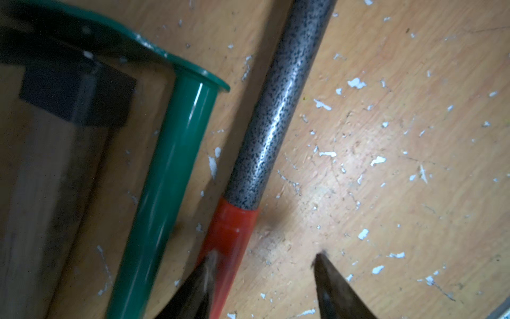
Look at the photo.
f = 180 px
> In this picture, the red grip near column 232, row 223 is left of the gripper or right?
Left
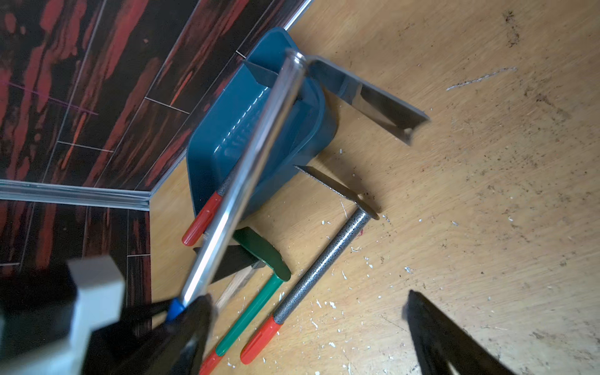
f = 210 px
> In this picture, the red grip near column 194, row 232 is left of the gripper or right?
Left
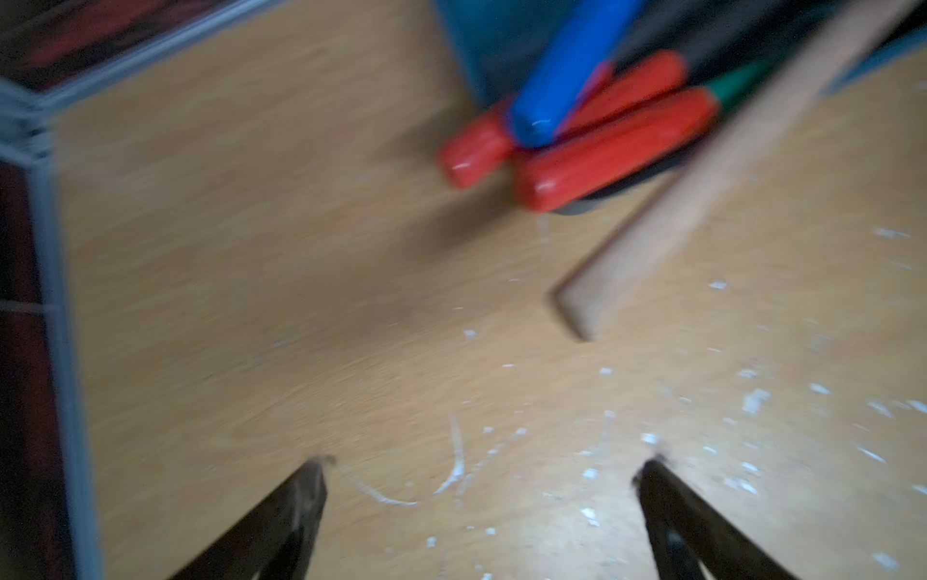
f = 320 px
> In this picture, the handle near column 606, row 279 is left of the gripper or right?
Right
